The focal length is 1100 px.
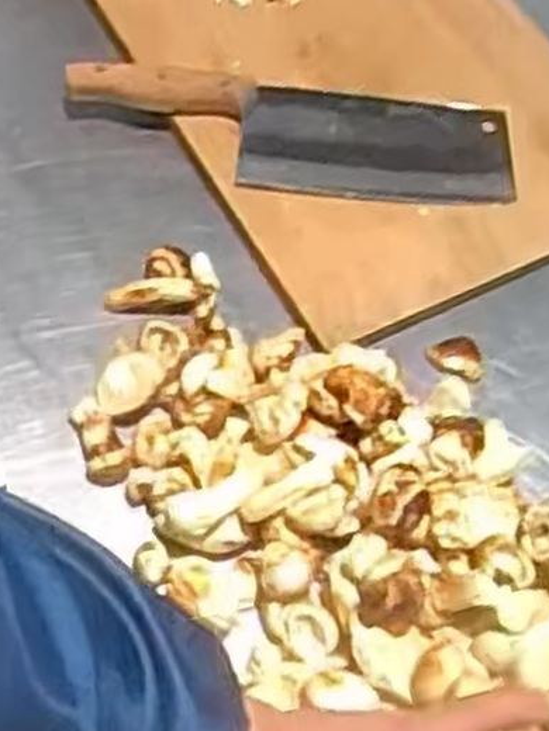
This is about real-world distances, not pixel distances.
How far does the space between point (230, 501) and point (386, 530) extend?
83 mm

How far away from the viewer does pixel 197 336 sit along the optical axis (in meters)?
0.646

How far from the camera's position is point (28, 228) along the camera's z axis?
70.6cm

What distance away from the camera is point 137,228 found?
2.324 ft

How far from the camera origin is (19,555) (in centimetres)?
35.1

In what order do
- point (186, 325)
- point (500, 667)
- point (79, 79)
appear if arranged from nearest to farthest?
1. point (500, 667)
2. point (186, 325)
3. point (79, 79)

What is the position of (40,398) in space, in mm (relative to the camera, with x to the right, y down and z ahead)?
(-138, 19, 639)

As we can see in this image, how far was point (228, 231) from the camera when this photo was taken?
0.706 metres

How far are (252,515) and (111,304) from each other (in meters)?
0.176

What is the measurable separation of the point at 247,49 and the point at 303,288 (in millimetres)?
188

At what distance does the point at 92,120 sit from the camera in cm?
73.7

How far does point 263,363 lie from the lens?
64.4 cm

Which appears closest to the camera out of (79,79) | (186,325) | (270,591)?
(270,591)

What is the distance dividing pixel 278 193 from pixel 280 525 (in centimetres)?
24.4

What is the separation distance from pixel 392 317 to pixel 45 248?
0.734 feet

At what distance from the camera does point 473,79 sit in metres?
0.765

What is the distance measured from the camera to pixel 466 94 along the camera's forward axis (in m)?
0.761

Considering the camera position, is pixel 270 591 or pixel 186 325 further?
pixel 186 325

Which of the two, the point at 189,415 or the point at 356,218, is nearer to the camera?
the point at 189,415

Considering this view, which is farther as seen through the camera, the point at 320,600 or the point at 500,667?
the point at 320,600

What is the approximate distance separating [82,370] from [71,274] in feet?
0.219

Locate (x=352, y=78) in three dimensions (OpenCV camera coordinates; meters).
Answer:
(0.053, -0.197, 0.758)

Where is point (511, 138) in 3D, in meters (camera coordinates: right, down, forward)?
(0.159, -0.153, 0.751)
